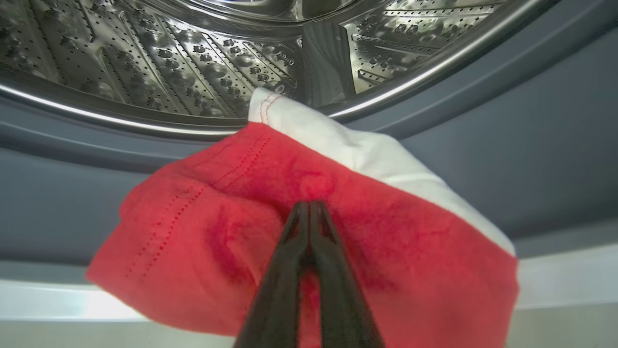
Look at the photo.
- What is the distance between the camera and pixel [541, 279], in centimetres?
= 13
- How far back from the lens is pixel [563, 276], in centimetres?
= 12
